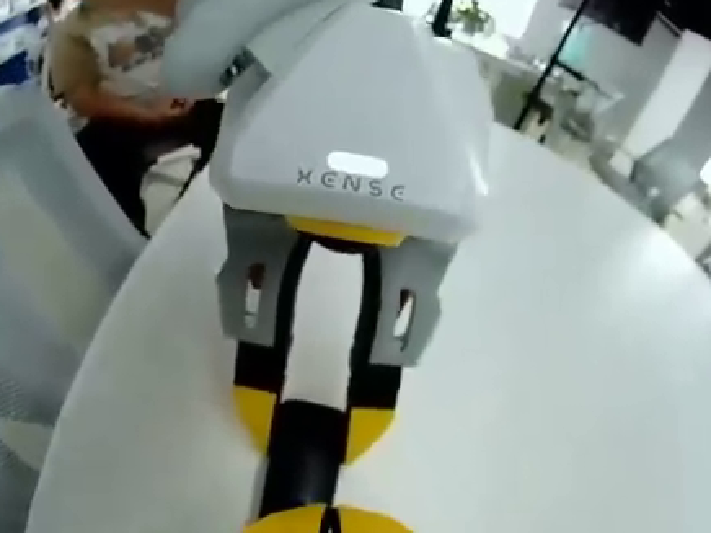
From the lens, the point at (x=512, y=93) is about 66.5 in away.
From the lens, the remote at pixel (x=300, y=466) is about 5.8 in away.
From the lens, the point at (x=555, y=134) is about 68.5 in away.
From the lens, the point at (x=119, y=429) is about 5.8 in away.
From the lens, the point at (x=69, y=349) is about 8.9 in away.
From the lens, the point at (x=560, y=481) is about 7.2 in away.
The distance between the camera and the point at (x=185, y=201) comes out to 10.7 in.
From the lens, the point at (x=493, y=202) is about 14.6 in away.
